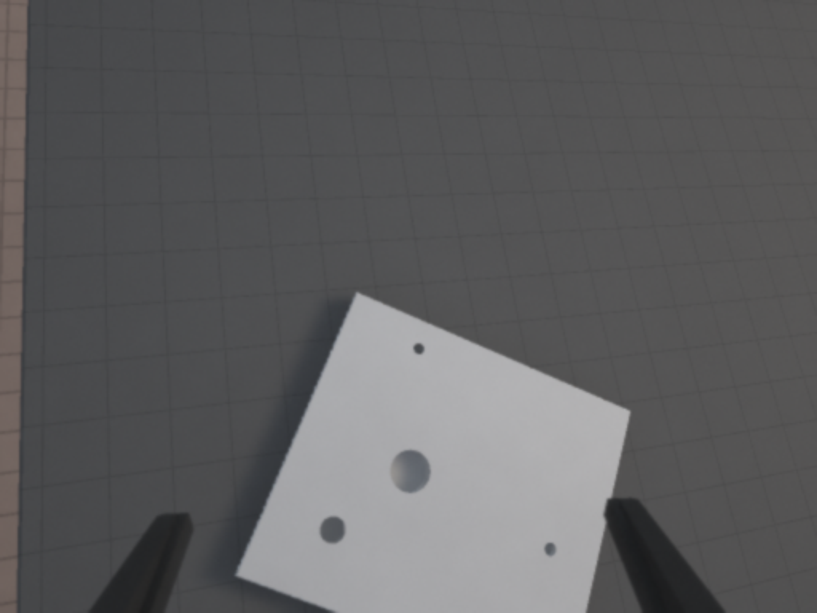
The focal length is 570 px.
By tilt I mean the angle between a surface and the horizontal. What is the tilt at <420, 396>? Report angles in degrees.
About 0°
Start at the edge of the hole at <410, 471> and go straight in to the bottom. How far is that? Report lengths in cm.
About 0.9 cm
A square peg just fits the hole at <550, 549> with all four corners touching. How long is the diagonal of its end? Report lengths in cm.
About 0.5 cm
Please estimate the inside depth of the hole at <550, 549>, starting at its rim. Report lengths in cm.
About 0.4 cm
